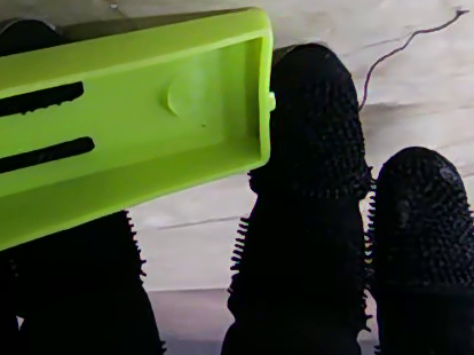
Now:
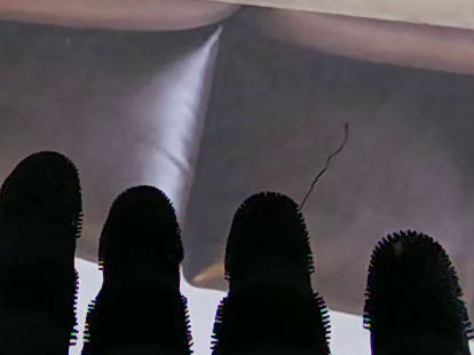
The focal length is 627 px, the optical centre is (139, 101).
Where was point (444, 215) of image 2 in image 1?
out of view
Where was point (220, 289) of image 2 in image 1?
out of view
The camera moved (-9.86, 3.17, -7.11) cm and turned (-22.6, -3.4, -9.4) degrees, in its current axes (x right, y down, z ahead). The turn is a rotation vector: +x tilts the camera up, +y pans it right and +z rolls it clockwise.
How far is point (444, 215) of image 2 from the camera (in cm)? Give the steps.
Same point in image 1: out of view, so can't triangulate
Estimated depth: about 44.0 cm
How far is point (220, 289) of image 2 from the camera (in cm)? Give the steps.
Same point in image 1: out of view, so can't triangulate
Estimated depth: about 45.2 cm
